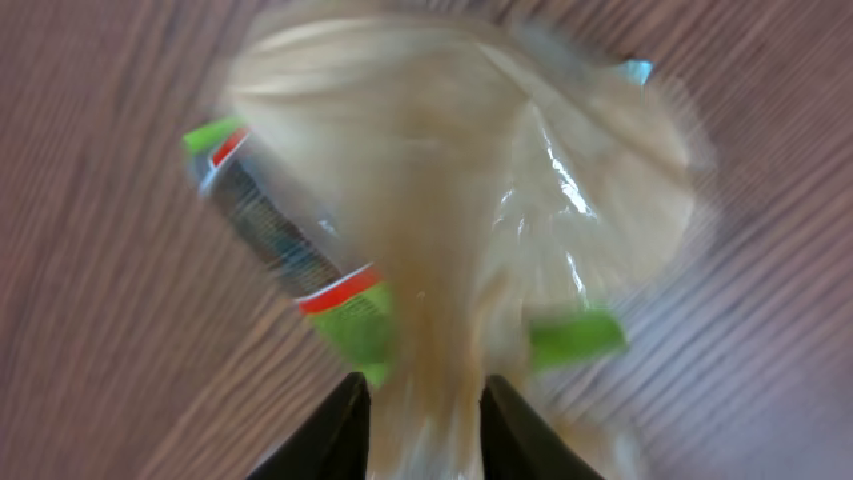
Gripper aimed at the packet seen at (x=453, y=174), within 0.8 centimetres? Answer in JSON.

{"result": false}

Right or left: which way to slide the gripper toward the green bag seen at (x=349, y=320)? Answer in JSON.

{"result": "left"}

Given the gripper's current pointing direction, how far ahead of the fingertips is the packet seen at (x=453, y=174) (cm)? Answer in JSON.

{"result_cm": 13.0}

gripper pushed 20 centimetres where it points... still short of the green bag seen at (x=349, y=320)? Answer in JSON.

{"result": false}

